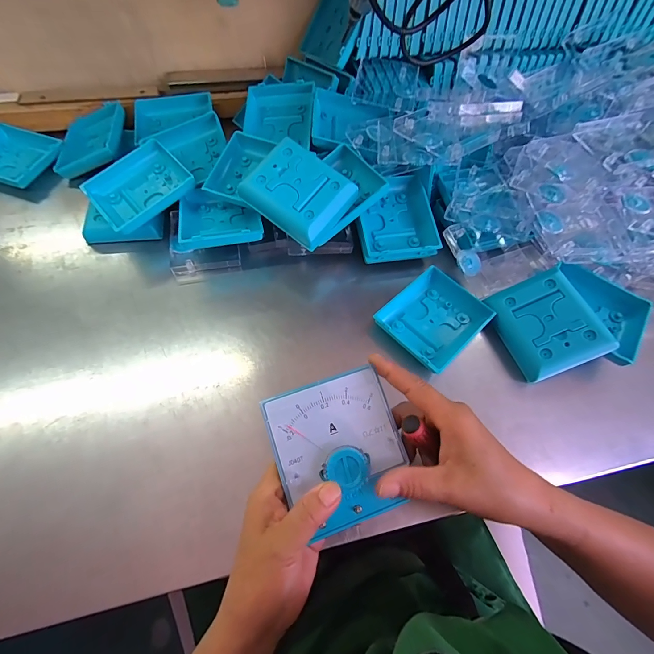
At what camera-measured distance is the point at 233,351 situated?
0.375 meters

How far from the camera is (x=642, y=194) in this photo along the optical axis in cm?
41.8

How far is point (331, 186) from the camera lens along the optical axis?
0.377 m

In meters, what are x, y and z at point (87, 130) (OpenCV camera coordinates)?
(-0.364, -0.298, 0.511)

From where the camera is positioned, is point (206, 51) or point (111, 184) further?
point (206, 51)

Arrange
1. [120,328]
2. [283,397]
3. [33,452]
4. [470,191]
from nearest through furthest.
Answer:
[283,397] < [33,452] < [120,328] < [470,191]

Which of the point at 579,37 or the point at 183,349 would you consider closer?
the point at 183,349

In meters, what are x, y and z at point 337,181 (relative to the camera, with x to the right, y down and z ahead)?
(0.011, -0.164, 0.379)

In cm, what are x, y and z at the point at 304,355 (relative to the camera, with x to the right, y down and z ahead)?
(-2.6, 3.3, 38.1)

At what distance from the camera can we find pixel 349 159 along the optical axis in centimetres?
43.4

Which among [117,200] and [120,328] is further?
[117,200]

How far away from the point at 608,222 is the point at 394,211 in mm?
255

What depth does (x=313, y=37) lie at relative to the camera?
527mm

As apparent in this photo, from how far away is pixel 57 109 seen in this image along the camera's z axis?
1.652 ft

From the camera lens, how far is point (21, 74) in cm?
49.8

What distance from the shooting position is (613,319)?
1.325ft

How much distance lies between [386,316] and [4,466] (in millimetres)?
407

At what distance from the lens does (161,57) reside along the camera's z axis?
53.5 centimetres

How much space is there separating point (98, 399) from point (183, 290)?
14.9 cm

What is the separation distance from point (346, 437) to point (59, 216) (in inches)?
19.45

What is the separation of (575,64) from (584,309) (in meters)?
0.403

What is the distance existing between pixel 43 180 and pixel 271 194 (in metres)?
0.375

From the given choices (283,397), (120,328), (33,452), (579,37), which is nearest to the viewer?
(283,397)
